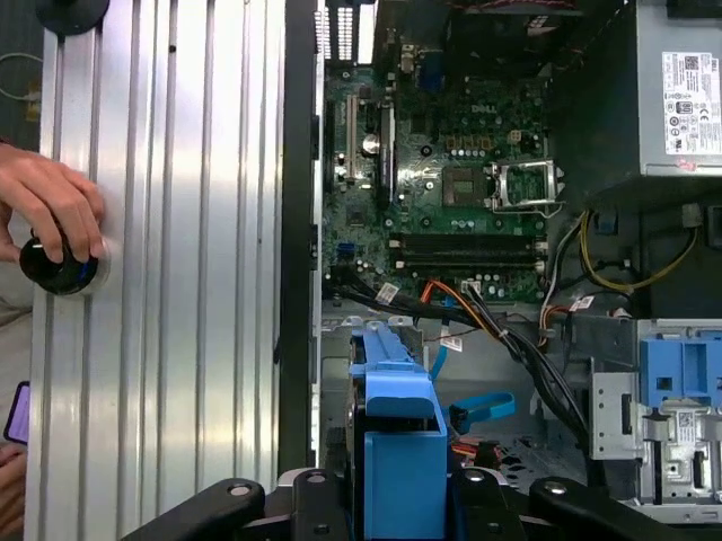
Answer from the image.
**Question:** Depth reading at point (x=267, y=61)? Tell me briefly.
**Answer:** It's 486 millimeters away.

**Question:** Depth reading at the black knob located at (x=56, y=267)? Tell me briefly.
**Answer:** It's 416 millimeters away.

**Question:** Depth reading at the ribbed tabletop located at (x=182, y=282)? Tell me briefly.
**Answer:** It's 472 millimeters away.

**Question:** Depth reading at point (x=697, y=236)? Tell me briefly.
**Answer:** It's 393 millimeters away.

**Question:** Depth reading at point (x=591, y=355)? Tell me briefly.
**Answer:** It's 378 millimeters away.

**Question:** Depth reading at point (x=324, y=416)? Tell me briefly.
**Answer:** It's 462 millimeters away.

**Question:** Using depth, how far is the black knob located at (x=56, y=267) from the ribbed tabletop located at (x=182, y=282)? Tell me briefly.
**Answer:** Roughly 113 millimeters.

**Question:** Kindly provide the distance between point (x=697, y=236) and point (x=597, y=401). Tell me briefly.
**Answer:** Looks like 200 millimeters.

